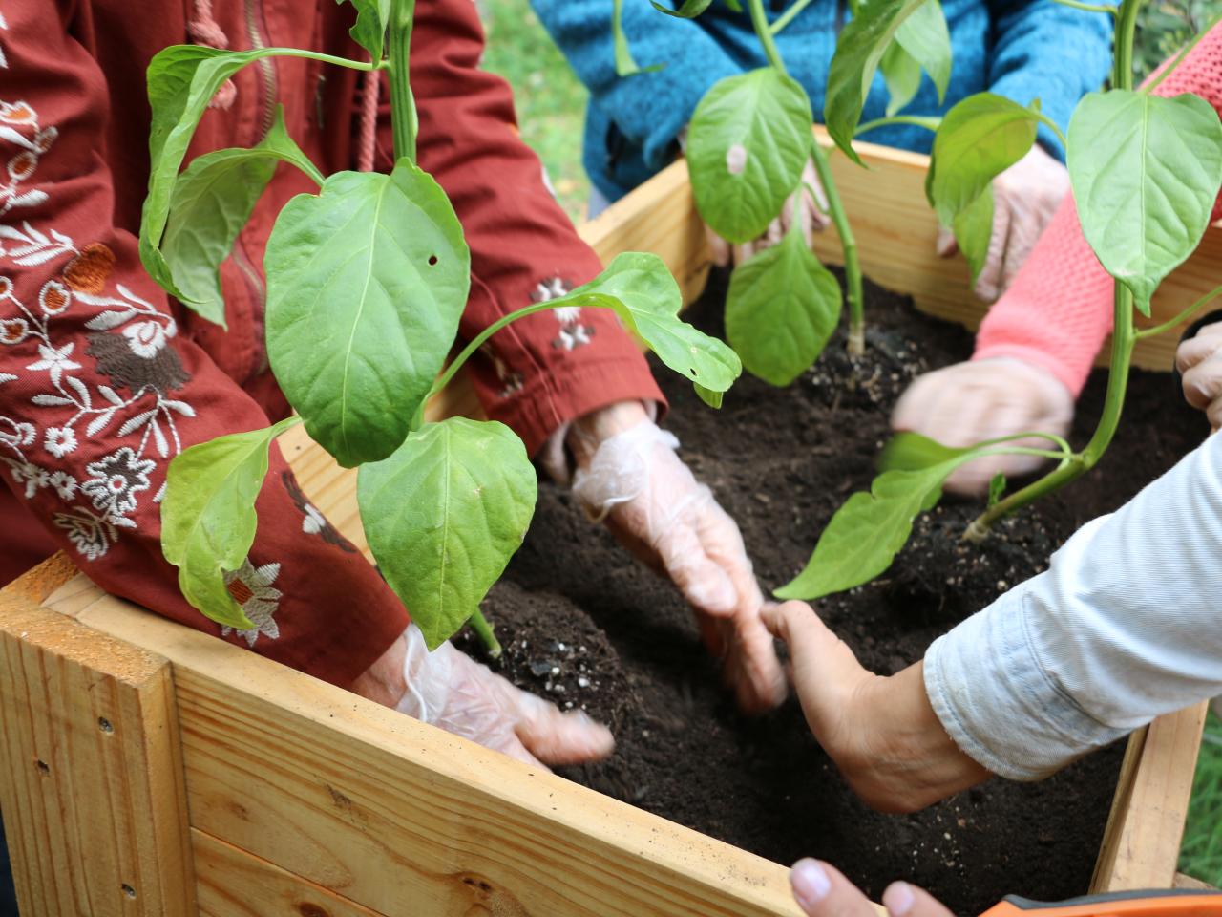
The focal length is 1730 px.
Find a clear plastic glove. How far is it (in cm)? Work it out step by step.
Position in the image: (685, 549)
Endpoints: (610, 437), (784, 698)
Size in pixels = sqrt((784 - 610)^2 + (698 - 437)^2) = 314 px
Actual size ≈ 19.7 cm
Depth = focal length * actual size / size in pixels = 1730 * 19.7 / 314 = 108.5 cm
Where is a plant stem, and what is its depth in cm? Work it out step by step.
Position in the image: (845, 245)
Endpoints: (756, 0), (864, 350)
Size in pixels = sqrt((864 - 756)^2 + (350 - 0)^2) = 366 px
Actual size ≈ 27.1 cm
Depth = focal length * actual size / size in pixels = 1730 * 27.1 / 366 = 128.1 cm
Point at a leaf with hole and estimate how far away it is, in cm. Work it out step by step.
Position in the image: (363, 306)
Endpoints: (344, 465), (402, 159)
Size in pixels = sqrt((402 - 344)^2 + (465 - 159)^2) = 311 px
Actual size ≈ 12.8 cm
Depth = focal length * actual size / size in pixels = 1730 * 12.8 / 311 = 71.2 cm
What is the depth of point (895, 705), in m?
0.873
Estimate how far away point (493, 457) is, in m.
0.785
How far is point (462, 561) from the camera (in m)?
0.773
